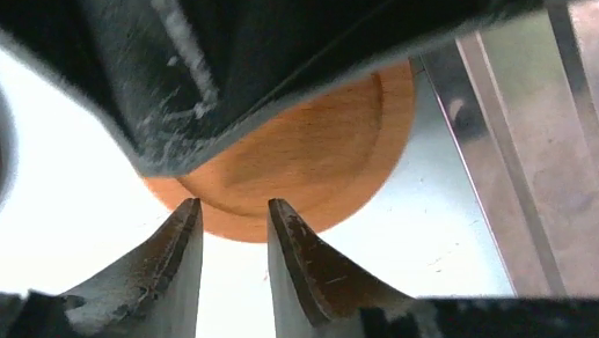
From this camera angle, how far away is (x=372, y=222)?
0.586 ft

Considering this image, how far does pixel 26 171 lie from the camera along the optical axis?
6.15 inches

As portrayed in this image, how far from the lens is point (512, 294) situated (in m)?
0.197

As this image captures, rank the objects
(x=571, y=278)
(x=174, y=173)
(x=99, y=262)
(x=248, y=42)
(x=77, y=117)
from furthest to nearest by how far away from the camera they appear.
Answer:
(x=571, y=278) → (x=99, y=262) → (x=77, y=117) → (x=174, y=173) → (x=248, y=42)

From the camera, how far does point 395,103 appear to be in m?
0.152

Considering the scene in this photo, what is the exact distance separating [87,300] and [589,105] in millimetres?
161

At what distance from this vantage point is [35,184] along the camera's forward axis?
15.8cm

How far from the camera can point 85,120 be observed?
0.152 meters

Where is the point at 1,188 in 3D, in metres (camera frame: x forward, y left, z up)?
(0.158, 0.101, -0.007)

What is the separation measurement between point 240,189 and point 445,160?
0.068 m

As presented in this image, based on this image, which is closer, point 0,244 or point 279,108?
point 279,108

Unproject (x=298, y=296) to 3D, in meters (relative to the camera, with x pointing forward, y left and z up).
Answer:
(0.082, 0.000, -0.021)

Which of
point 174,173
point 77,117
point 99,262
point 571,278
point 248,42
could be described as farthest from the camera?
point 571,278

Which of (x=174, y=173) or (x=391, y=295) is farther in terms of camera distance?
(x=174, y=173)

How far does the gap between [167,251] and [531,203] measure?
0.132m

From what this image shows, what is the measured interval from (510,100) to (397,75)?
0.133 ft

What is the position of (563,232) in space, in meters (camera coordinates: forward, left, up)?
(0.186, -0.091, -0.022)

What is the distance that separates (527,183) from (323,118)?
0.075 m

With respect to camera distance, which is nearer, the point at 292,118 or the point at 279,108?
the point at 279,108

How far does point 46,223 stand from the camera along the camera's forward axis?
6.49 inches

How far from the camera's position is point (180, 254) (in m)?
0.098

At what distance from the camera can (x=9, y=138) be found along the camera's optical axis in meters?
0.151

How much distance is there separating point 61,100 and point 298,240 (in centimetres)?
9.2
